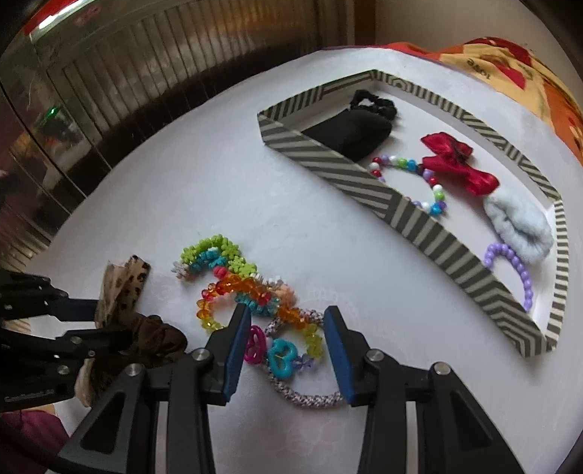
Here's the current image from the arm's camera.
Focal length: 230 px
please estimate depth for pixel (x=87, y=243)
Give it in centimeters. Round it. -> around 19cm
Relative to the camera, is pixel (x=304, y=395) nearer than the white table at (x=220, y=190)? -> yes
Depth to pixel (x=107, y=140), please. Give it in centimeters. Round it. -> around 29cm
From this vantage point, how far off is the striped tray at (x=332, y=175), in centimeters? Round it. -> around 18cm
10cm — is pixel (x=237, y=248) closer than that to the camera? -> no
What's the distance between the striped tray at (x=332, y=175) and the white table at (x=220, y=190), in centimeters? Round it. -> around 10cm
